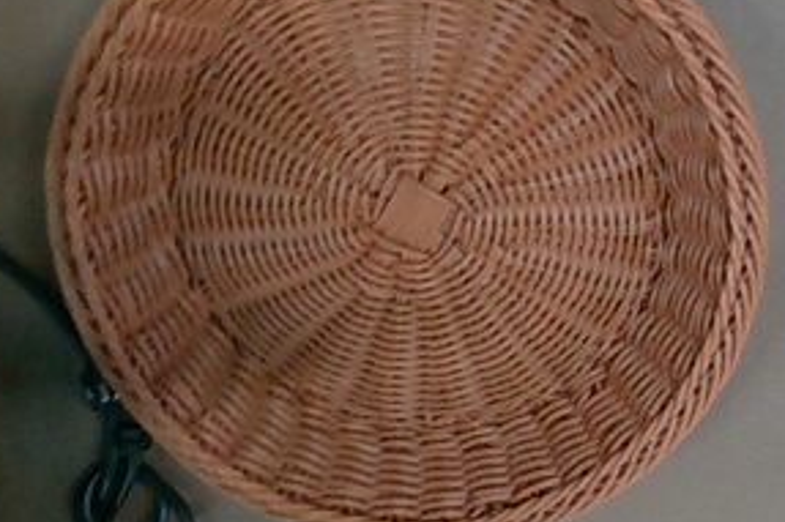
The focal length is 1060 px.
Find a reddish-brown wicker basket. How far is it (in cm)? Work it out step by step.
Location: (408, 165)
Edge pixels: (50, 202), (764, 202)
Size in the image = 764 - 50 = 714 px
Physical size ≈ 28.7 cm
Distance from the camera = focal length × physical size / size in the image = 1060 × 28.7 / 714 = 42.6 cm
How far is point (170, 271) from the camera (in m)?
0.477
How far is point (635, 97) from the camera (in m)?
0.447
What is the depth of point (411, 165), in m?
0.459
